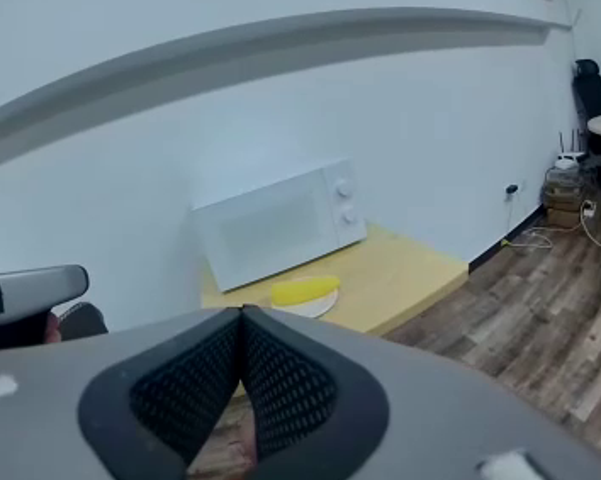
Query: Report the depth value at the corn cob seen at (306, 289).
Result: Around 60.6 cm.
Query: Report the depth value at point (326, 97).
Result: Around 95.0 cm.
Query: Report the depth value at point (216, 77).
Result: Around 77.7 cm.
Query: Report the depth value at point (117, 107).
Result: Around 68.4 cm.
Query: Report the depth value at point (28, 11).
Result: Around 32.1 cm.
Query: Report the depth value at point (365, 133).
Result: Around 105.8 cm.
